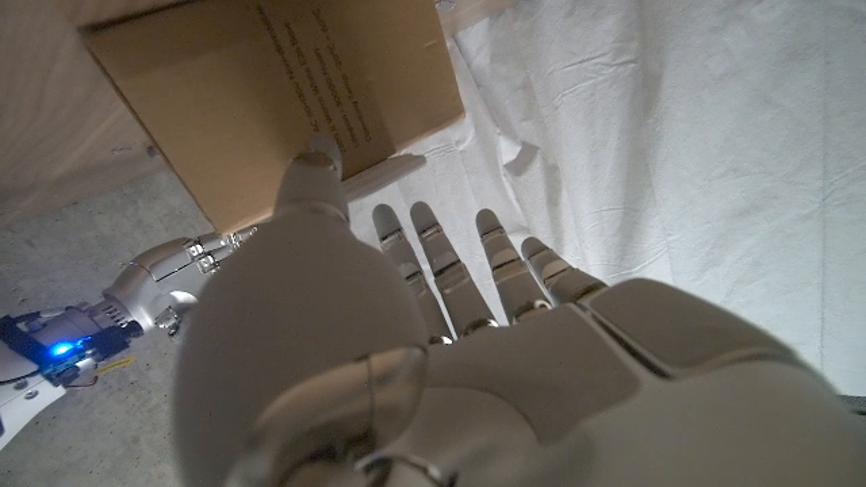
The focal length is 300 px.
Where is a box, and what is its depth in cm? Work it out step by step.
Location: (241, 73)
Opposite edges: (149, 132), (445, 50)
Size in pixels = √((445 - 149)² + (132 - 50)²) = 307 px
Physical size ≈ 14.5 cm
Distance = focal length × physical size / size in pixels = 300 × 14.5 / 307 = 14.2 cm
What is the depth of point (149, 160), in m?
0.478
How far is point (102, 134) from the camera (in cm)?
25.2
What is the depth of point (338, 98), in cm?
15.2
